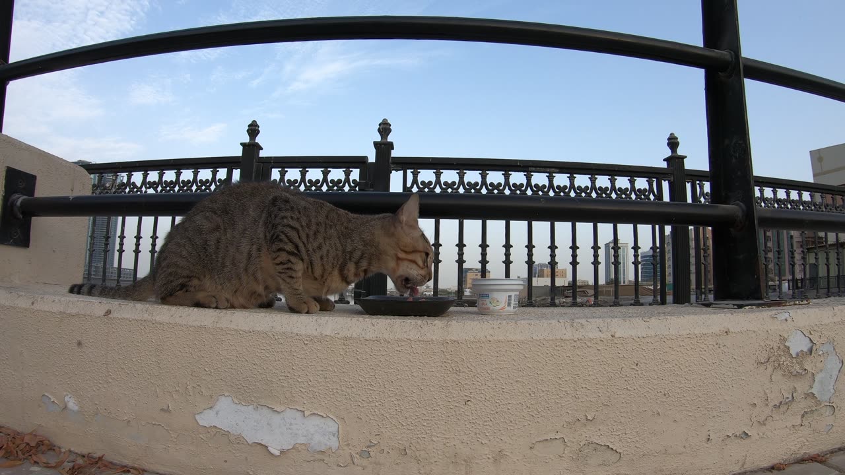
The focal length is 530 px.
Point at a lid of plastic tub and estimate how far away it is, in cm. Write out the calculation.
Position in the image: (498, 282)
Endpoints: (473, 282), (525, 282)
Apparent span = 525 - 473 = 52 px
True span ≈ 9.7 cm
Distance = focal length · true span / apparent span = 530 · 9.7 / 52 = 98.9 cm
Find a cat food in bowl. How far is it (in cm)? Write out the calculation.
Position in the image: (406, 305)
Endpoints: (358, 303), (451, 306)
Apparent span = √((451 - 358)² + (306 - 303)²) = 93 px
True span ≈ 16.0 cm
Distance = focal length · true span / apparent span = 530 · 16.0 / 93 = 91.2 cm
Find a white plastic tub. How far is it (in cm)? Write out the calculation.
Position in the image: (498, 295)
Endpoints: (476, 295), (519, 296)
Apparent span = √((519 - 476)² + (296 - 295)²) = 43 px
True span ≈ 8.0 cm
Distance = focal length · true span / apparent span = 530 · 8.0 / 43 = 98.6 cm
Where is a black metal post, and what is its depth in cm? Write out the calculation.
Position in the image: (379, 184)
Endpoints: (374, 294), (385, 120)
Apparent span = √((385 - 374)² + (294 - 120)²) = 174 px
True span ≈ 95.7 cm
Distance = focal length · true span / apparent span = 530 · 95.7 / 174 = 291.5 cm
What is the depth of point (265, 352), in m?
0.83
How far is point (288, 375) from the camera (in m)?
0.82
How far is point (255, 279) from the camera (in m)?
1.09
